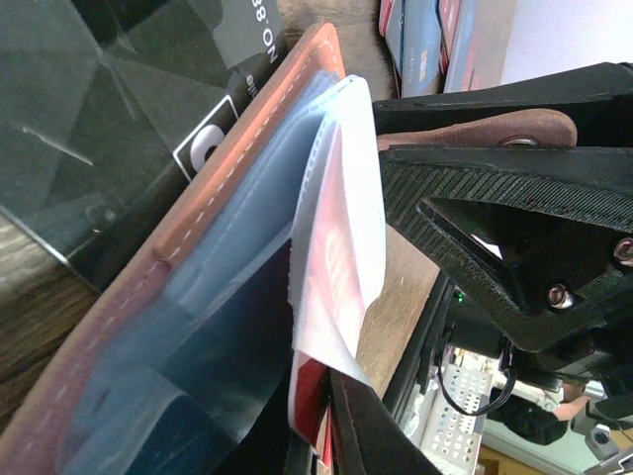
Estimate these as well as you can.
What's the depth to the spot at pixel column 315, row 41 (cm)?

7.6 centimetres

Checking: how far is the spot at pixel column 410, row 284 from my camera right now (cm)?

25.5 centimetres

Less than 27 centimetres from the camera: is that where the spot at pixel column 513, row 250 is?

yep

farther from camera: the spot at pixel column 406, row 51 or the spot at pixel column 312, row 256?

the spot at pixel column 406, row 51

Please tell me the depth of the spot at pixel column 403, row 156 as seen from the camera. Report lengths in cm.

8.9 centimetres

Give me the depth of the spot at pixel column 555, row 325. Report lengths in cm.

10.5 centimetres

Straight-line distance, the spot at pixel column 555, row 325 to the spot at pixel column 315, row 41 (cm)?

9.5 centimetres

